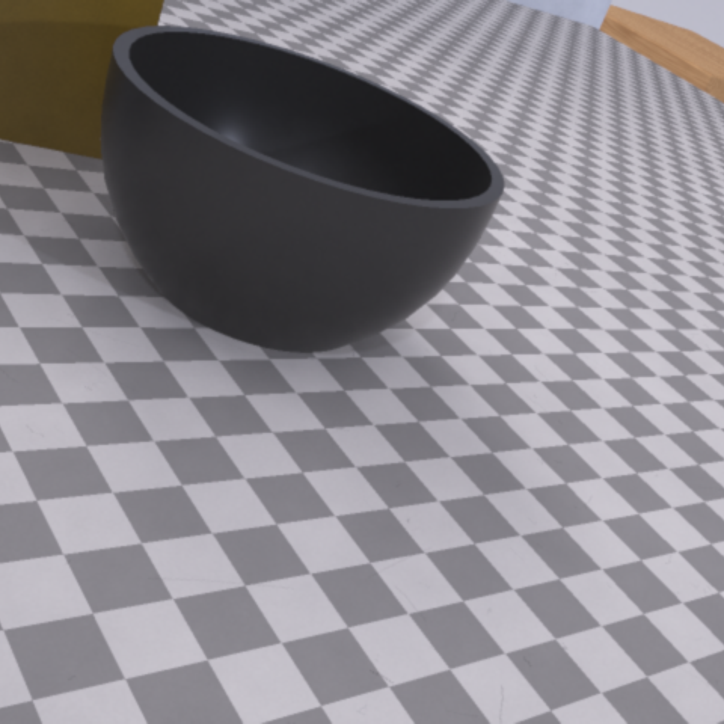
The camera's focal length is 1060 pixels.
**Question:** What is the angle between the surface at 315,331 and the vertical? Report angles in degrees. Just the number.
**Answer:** 34

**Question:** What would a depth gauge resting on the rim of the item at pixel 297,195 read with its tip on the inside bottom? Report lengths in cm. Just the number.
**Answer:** 6

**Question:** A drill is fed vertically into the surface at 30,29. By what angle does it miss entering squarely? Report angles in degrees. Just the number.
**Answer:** 90

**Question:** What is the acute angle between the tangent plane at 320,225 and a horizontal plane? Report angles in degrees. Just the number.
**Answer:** 86

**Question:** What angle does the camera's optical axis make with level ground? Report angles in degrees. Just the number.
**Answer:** 28

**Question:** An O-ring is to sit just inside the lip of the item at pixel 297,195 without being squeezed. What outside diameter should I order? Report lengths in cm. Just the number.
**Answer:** 10

